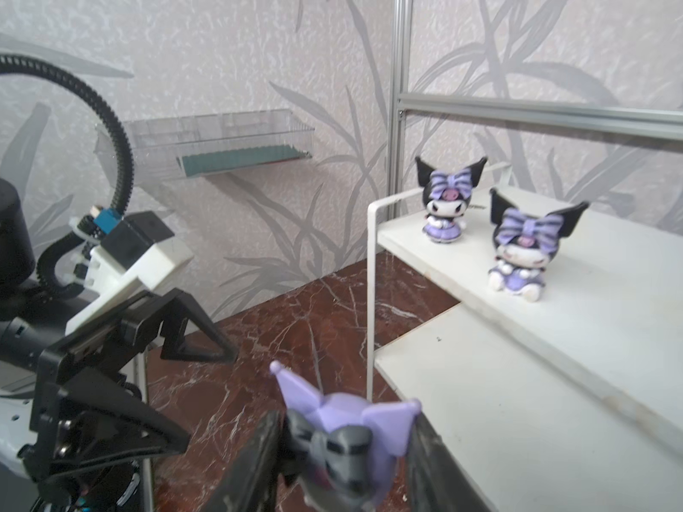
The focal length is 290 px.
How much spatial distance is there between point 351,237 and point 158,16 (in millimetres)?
616

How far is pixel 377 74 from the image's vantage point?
0.720 metres

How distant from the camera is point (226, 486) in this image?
2.44 inches

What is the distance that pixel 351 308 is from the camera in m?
0.691

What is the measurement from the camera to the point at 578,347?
15.7cm

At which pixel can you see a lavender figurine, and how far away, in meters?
(338,425), 0.085 meters

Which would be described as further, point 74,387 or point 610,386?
point 74,387

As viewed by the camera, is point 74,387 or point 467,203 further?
point 467,203

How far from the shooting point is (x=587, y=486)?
25.0cm

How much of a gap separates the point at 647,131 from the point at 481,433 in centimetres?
43.5

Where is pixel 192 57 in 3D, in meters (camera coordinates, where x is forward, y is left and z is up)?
(0.515, 0.267, 0.332)

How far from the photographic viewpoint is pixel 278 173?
68.6cm

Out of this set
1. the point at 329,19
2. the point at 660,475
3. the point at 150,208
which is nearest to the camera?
the point at 660,475

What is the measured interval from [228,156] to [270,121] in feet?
0.421

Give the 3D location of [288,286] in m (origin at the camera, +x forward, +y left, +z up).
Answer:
(0.831, 0.154, -0.082)

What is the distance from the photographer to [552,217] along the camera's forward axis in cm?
16.5

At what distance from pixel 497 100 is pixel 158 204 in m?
0.692

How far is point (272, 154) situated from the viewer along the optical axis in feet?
1.895
